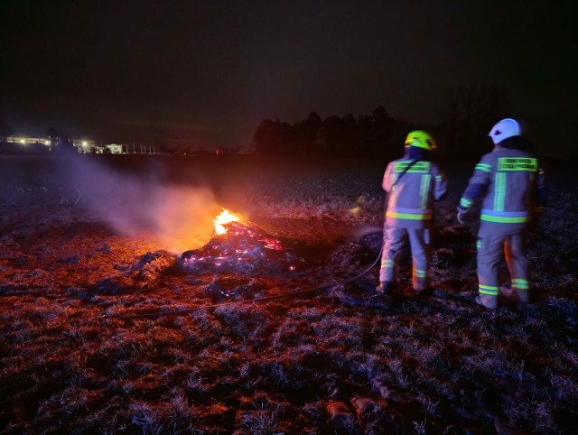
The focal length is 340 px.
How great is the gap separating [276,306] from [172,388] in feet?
6.27

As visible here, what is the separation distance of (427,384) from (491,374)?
665mm

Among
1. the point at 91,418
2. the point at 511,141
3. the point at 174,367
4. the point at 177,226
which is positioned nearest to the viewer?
the point at 91,418

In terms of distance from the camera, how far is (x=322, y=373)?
3.33 meters

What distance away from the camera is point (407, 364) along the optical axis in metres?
3.38

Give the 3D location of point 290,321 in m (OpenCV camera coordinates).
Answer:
(0.02, 1.29, 4.28)

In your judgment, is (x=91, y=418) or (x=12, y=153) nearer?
(x=91, y=418)

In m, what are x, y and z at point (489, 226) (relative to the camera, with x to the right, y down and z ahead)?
(2.46, 0.11, 4.23)

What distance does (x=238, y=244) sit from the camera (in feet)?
23.3

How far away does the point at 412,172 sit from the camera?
454 cm

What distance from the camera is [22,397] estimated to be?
9.90ft

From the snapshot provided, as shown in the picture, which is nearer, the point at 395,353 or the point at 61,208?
the point at 395,353

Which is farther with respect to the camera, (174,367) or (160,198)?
(160,198)

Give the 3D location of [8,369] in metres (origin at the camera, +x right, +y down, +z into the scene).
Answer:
(-2.73, 1.48, 3.36)

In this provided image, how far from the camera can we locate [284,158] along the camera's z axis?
44031 mm

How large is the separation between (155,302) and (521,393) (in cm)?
440

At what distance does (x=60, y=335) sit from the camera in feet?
13.2

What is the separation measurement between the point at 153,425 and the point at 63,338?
197 cm

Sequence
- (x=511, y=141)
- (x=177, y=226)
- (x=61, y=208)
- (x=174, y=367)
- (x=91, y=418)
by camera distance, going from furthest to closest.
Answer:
1. (x=61, y=208)
2. (x=177, y=226)
3. (x=511, y=141)
4. (x=174, y=367)
5. (x=91, y=418)

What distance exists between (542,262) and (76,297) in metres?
7.73

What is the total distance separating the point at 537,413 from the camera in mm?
2748

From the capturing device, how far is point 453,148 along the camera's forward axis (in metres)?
54.0

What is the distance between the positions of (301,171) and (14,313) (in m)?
23.2
